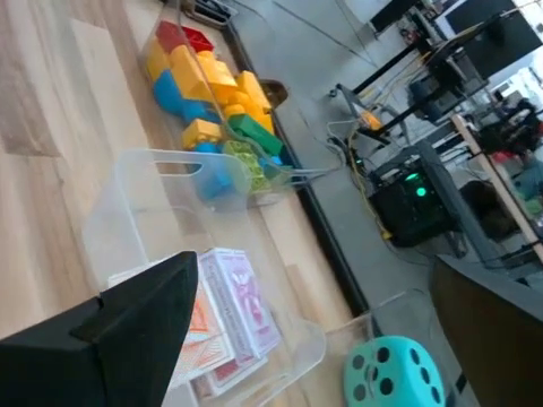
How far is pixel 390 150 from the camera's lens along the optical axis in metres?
3.758

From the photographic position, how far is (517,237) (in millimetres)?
2799

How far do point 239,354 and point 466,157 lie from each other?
3206 mm

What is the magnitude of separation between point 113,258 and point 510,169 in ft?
11.141

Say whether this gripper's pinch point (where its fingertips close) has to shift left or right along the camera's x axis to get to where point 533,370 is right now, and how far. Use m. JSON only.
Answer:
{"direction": "right", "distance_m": 0.036}

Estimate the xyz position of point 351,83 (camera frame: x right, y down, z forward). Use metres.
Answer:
(0.900, -1.356, 4.123)

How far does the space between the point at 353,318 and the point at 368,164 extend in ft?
9.822

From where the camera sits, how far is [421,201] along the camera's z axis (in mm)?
2813

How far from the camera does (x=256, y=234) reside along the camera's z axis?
446 mm

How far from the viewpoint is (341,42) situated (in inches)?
179.94

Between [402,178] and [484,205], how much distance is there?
76.3 centimetres

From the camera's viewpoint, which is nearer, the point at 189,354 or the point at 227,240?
the point at 189,354

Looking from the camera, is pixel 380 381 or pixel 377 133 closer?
pixel 380 381

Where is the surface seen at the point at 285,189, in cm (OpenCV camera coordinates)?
(1.8, -1.8, 46.3)

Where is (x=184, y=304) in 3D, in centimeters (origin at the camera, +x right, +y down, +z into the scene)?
(-2.2, 2.6, 9.6)

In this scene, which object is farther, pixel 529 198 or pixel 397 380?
pixel 529 198

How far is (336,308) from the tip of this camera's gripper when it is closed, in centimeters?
40.1

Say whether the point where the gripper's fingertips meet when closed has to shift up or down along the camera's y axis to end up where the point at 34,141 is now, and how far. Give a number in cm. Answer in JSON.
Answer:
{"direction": "up", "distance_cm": 7.0}

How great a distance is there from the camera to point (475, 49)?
280.3cm

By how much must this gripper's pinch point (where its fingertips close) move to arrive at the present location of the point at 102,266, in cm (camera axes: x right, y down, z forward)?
(-14.4, 3.0, 17.7)

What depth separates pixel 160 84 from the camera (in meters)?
0.433

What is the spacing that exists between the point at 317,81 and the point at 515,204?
6.543 ft

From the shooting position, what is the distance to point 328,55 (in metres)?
4.054

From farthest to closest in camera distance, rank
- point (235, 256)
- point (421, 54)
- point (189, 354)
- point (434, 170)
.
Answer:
point (421, 54)
point (434, 170)
point (235, 256)
point (189, 354)

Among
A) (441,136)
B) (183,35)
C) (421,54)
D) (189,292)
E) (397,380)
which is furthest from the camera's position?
(421,54)

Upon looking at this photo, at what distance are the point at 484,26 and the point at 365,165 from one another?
137.6cm

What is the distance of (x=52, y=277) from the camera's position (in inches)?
10.48
